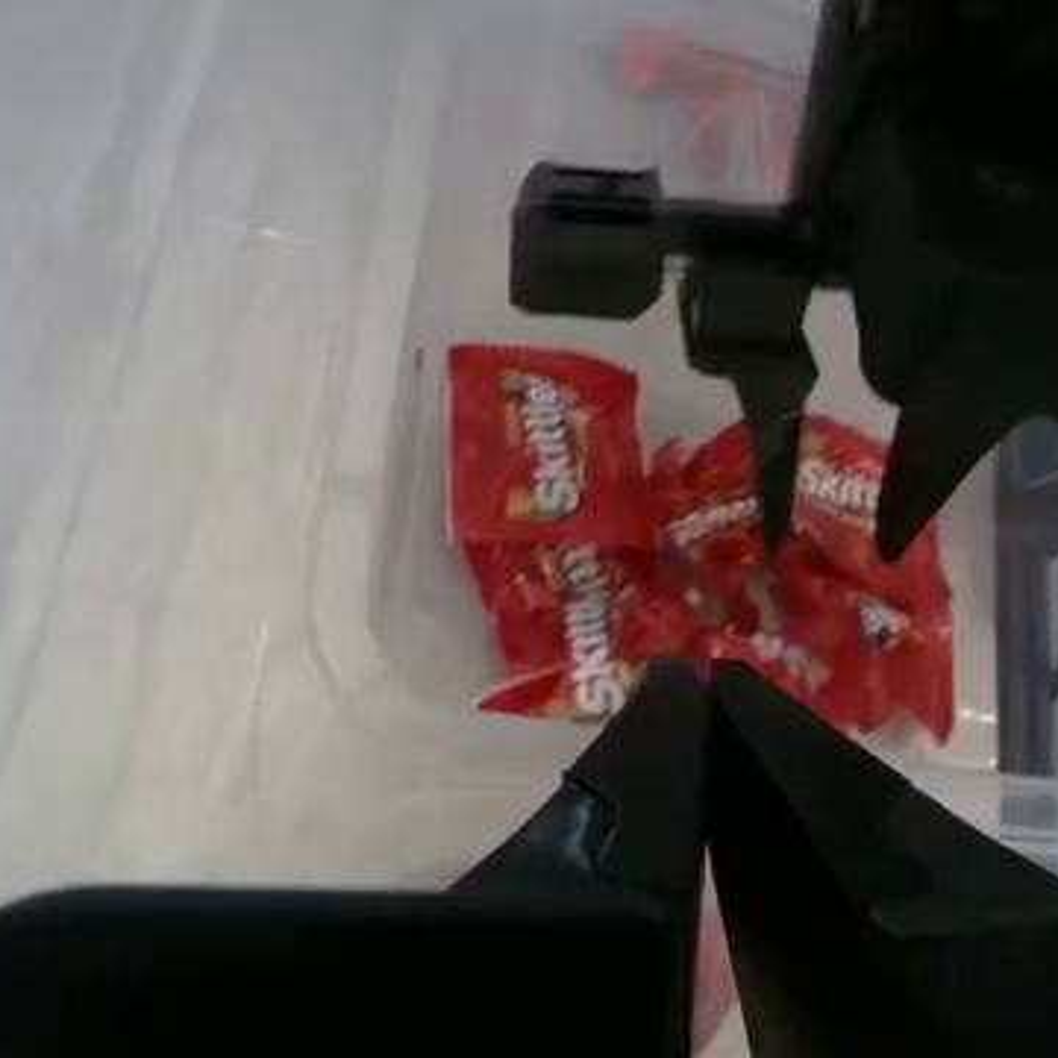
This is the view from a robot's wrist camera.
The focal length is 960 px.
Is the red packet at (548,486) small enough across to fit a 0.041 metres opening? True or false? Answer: false
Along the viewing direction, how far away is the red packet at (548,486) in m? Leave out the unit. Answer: 0.324
